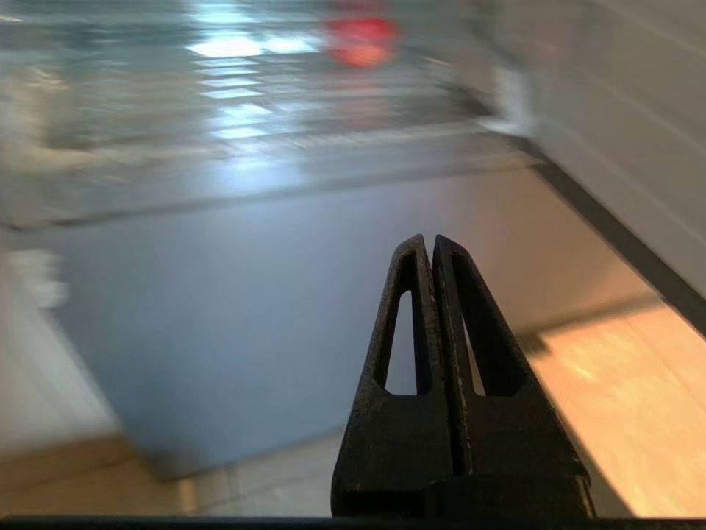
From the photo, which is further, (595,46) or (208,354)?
(208,354)

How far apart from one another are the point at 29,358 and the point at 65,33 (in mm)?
527

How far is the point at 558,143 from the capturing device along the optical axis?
18.51 inches

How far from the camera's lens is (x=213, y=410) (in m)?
0.91

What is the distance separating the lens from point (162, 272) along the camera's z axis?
2.109 feet

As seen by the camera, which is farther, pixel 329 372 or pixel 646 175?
pixel 329 372

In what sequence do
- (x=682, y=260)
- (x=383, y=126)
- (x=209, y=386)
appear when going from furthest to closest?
(x=209, y=386) → (x=383, y=126) → (x=682, y=260)

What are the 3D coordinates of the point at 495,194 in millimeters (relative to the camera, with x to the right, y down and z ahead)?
(228, -113, 749)

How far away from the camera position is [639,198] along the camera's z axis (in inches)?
15.47

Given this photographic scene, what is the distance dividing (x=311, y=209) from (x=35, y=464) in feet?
2.75

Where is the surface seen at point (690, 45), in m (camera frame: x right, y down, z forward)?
(0.241, -0.157, 0.320)

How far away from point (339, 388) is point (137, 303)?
47.6 cm

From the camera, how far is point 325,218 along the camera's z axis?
0.67m

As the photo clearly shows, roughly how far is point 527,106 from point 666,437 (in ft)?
3.55

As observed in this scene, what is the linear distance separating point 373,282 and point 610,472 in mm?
807

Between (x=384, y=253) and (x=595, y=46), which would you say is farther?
(x=384, y=253)

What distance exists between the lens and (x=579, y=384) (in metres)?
1.25

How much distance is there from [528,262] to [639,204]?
0.54 m

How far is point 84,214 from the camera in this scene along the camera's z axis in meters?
0.55

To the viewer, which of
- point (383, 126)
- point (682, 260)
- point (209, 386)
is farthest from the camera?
point (209, 386)

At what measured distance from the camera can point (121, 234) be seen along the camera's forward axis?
584 millimetres

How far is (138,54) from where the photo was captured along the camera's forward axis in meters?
0.55

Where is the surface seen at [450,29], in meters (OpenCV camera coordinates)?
(0.127, -0.307, 0.612)
